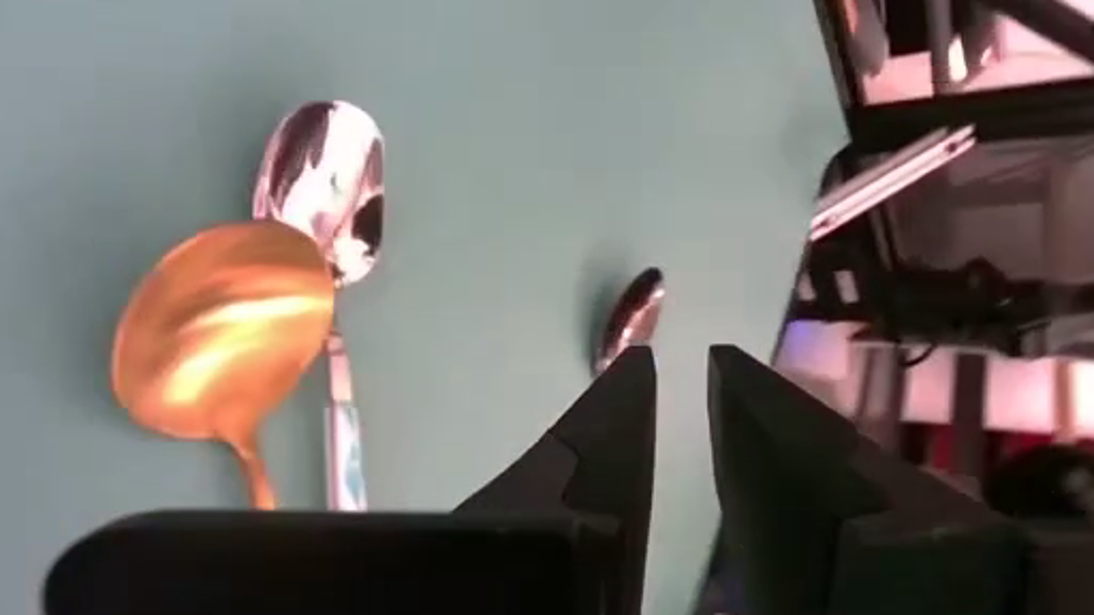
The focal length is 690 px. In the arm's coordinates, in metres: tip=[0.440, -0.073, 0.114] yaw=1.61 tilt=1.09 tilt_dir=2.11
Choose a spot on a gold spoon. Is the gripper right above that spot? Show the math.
Gold spoon: at (219, 323)
Going straight down, the gripper lands at: (305, 357)
Gap right in the image: about -0.023 m
Gap up in the image: about 0.008 m
Image right, in the arm's axes = (cos(yaw), sin(yaw)) = (cos(1.61), sin(1.61)) = (-0.039, 0.999)
Image up, in the arm's axes = (-sin(yaw), cos(yaw)) = (-0.999, -0.039)
Move = gap right * image right + gap up * image up = -0.023 * (-0.039, 0.999) + 0.008 * (-0.999, -0.039) = (-0.007, -0.023) m
Goal = tip + move = (0.440, -0.073) + (-0.007, -0.023) = (0.433, -0.096) m
Length of the move = sqrt((-0.007)^2 + (-0.023)^2) = 0.024 m
Lined up (within 0.02 m)? 0.024 >= 0.02, so no
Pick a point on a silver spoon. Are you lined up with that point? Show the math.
Silver spoon: at (325, 184)
Going straight down, the gripper lands at: (305, 357)
Gap right in the image: about 0.005 m
Gap up in the image: about 0.040 m
Image right, in the arm's axes = (cos(yaw), sin(yaw)) = (cos(1.61), sin(1.61)) = (-0.039, 0.999)
Image up, in the arm's axes = (-sin(yaw), cos(yaw)) = (-0.999, -0.039)
Move = gap right * image right + gap up * image up = 0.005 * (-0.039, 0.999) + 0.040 * (-0.999, -0.039) = (-0.040, 0.003) m
Goal = tip + move = (0.440, -0.073) + (-0.040, 0.003) = (0.400, -0.070) m
Length of the move = sqrt((-0.040)^2 + 0.003^2) = 0.040 m
Lined up (within 0.02 m)? 0.040 >= 0.02, so no
